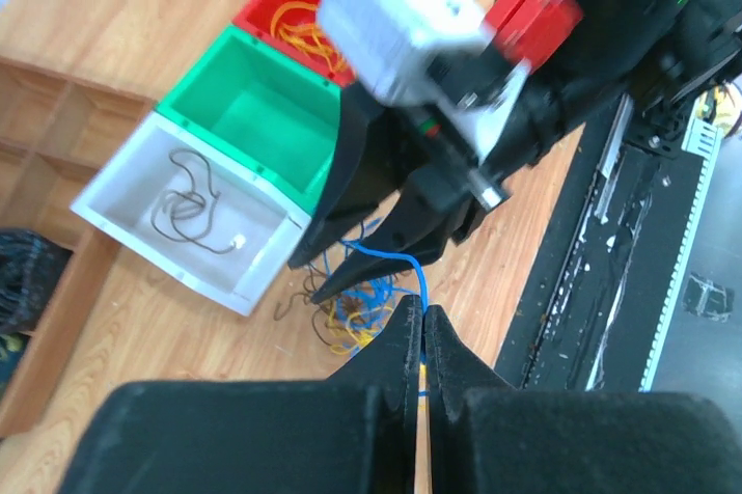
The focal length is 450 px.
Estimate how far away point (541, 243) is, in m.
0.518
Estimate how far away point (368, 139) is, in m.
0.197
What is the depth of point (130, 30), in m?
0.539
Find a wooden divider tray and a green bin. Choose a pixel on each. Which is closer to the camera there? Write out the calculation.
Wooden divider tray: at (58, 121), depth ≈ 46.4 cm
Green bin: at (253, 103), depth ≈ 52.7 cm
Comparison: 46.4 < 52.7
Answer: wooden divider tray
